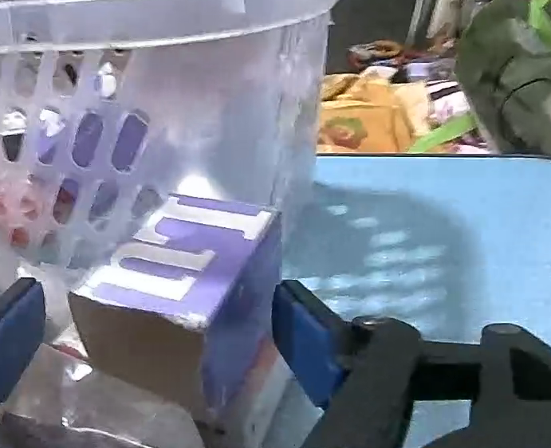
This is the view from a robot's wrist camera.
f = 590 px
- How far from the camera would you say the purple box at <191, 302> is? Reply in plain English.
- Looks like 5 inches.
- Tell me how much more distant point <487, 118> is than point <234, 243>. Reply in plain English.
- Roughly 27 inches farther from the camera.
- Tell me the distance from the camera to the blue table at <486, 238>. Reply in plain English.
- The depth is 11 inches.
